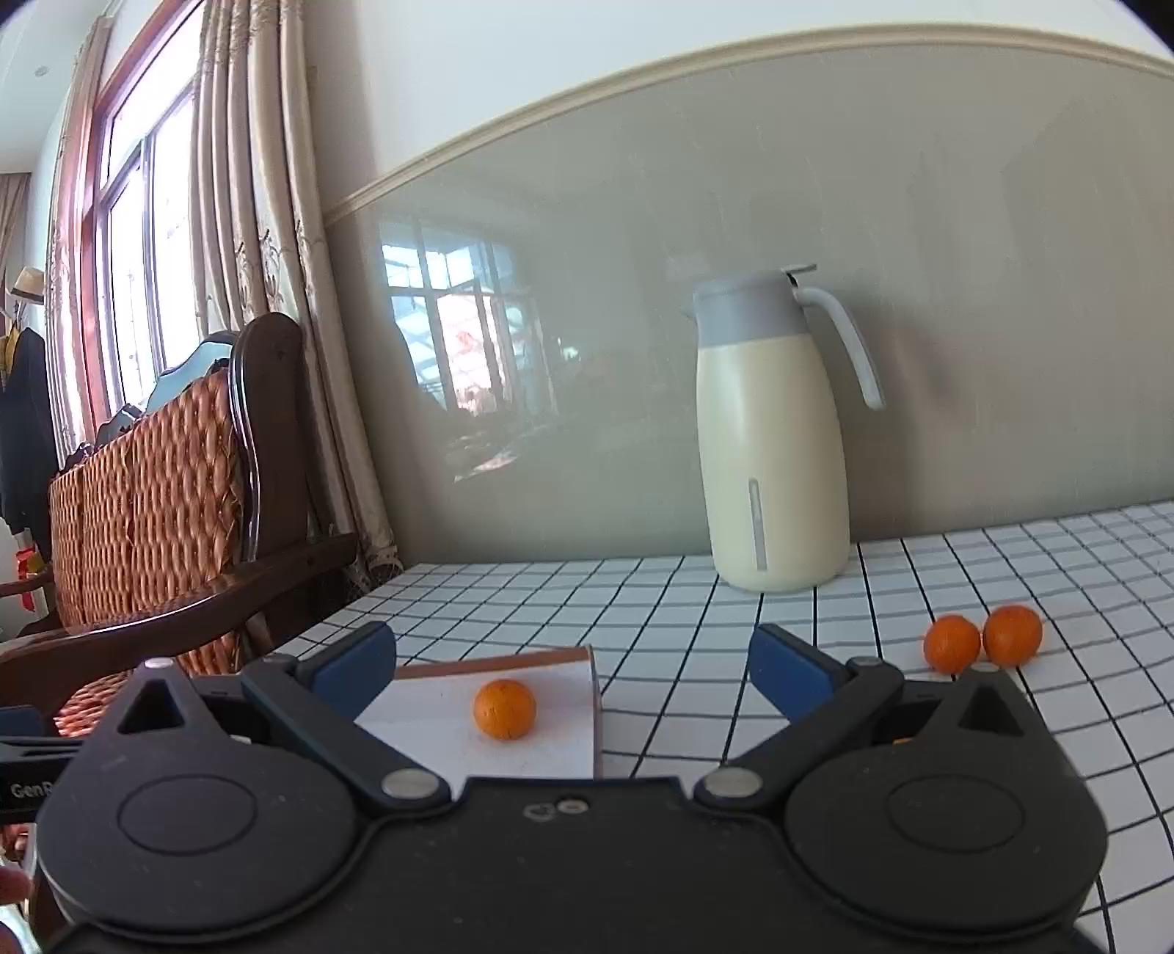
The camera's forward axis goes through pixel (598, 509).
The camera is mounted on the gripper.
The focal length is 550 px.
position of the cream thermos jug wrt camera, x right, y down, z forward, units centimeters? (15.7, -6.0, 42.7)
Tell me the x, y and z of the black grid as seen from the camera, in centimeters, with x right, y down, z forward. (7.4, 10.8, 44.0)
